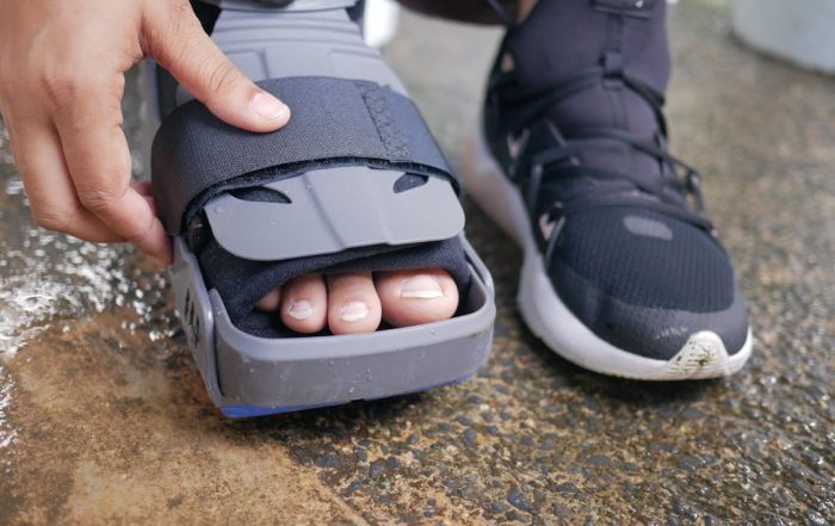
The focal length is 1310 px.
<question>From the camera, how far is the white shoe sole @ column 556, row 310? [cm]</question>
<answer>Roughly 62.3 centimeters.</answer>
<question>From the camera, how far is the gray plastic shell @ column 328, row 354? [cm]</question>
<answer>Roughly 51.0 centimeters.</answer>
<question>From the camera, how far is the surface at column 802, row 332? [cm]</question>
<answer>Roughly 67.3 centimeters.</answer>
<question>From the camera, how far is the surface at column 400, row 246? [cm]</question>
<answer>Roughly 53.2 centimeters.</answer>
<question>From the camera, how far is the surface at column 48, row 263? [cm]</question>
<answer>Roughly 63.4 centimeters.</answer>
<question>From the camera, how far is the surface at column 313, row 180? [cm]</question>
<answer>Roughly 53.3 centimeters.</answer>
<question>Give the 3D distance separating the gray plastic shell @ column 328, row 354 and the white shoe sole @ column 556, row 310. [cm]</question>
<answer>Roughly 15.3 centimeters.</answer>
